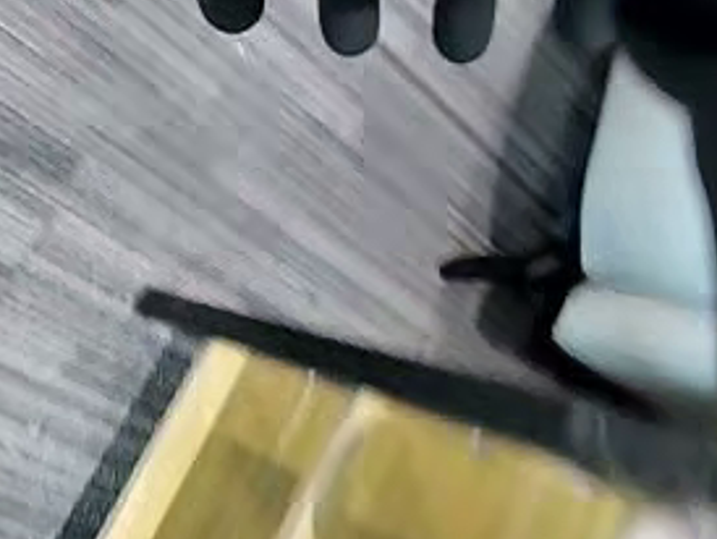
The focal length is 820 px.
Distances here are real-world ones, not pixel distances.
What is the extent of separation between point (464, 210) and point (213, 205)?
0.875 ft

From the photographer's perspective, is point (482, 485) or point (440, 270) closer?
point (482, 485)

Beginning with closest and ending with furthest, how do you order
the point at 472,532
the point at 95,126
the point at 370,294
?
the point at 472,532 < the point at 95,126 < the point at 370,294

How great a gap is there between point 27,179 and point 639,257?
47.2 centimetres

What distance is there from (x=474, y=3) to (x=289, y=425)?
50.5 cm

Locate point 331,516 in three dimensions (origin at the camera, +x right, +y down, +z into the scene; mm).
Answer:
(-12, 124, 440)

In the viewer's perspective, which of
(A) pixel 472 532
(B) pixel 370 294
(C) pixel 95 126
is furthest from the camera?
(B) pixel 370 294

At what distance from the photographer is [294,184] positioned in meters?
0.736

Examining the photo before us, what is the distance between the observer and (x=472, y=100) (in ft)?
2.728

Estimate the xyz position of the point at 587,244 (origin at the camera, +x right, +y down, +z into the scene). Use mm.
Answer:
(205, -21, 718)

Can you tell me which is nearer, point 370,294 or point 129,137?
point 129,137

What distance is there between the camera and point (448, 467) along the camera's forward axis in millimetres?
475

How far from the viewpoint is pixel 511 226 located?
0.871m

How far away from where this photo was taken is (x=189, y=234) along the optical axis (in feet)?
2.272

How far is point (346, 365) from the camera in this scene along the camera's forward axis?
412mm

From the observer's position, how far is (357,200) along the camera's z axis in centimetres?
77.1

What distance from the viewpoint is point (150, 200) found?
26.49 inches

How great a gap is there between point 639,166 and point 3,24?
494 mm

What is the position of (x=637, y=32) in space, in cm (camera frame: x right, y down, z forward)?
(2.3, -1.9, 6.4)

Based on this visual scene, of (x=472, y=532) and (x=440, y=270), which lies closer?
(x=472, y=532)

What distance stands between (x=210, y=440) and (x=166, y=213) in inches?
7.36

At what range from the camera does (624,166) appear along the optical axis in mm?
675

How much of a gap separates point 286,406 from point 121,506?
121mm
